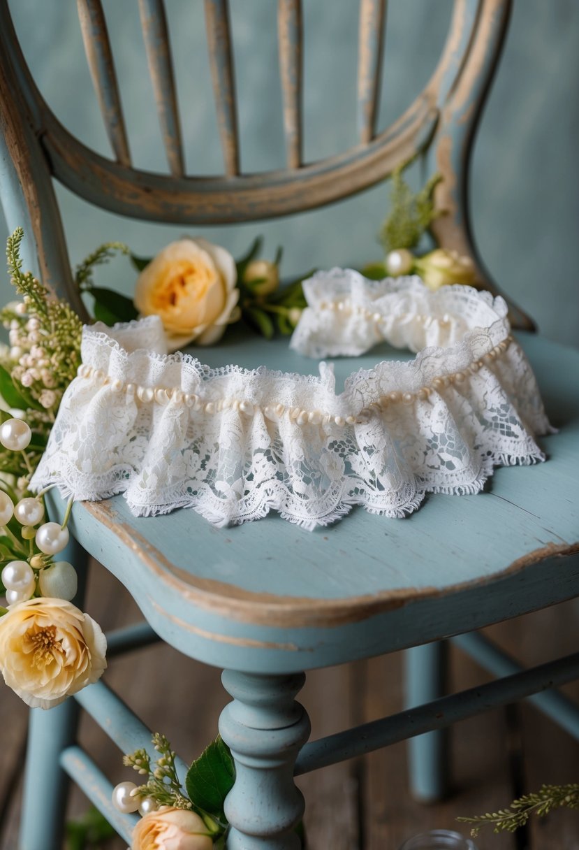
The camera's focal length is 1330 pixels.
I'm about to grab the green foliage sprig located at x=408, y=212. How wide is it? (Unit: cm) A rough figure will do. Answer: 3cm
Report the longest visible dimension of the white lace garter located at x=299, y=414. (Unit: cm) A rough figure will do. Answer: 25cm
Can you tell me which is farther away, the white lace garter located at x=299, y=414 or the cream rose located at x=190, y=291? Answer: the cream rose
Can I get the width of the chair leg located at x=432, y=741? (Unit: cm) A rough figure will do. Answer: 3cm
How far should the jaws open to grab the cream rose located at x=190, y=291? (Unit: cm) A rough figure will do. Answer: 6cm
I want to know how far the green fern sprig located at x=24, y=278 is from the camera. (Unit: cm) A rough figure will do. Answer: 70cm
